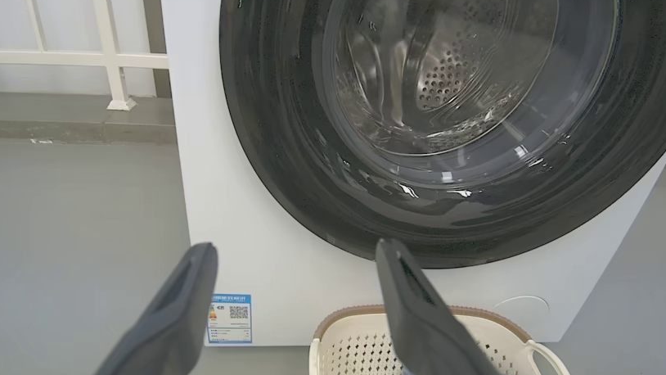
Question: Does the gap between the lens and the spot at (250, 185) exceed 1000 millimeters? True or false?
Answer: false

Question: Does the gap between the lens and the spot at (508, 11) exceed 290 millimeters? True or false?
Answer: true

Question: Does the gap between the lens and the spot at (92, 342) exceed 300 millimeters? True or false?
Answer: true

